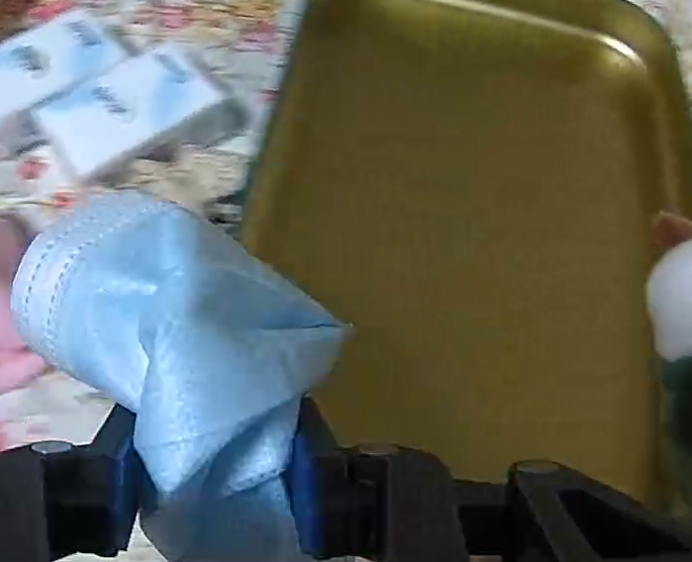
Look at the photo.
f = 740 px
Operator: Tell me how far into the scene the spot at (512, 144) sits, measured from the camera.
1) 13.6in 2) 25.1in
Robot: 1) 13.6in
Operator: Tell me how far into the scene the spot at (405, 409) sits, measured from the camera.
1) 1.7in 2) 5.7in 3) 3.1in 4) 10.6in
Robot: 4) 10.6in
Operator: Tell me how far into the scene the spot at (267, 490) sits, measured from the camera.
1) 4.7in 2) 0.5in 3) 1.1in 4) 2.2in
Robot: 1) 4.7in
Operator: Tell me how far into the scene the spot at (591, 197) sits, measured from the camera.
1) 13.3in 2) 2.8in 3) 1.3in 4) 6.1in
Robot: 1) 13.3in
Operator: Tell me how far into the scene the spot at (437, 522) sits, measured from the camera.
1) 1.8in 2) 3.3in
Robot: 2) 3.3in
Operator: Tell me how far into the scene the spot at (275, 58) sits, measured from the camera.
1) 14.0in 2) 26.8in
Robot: 1) 14.0in
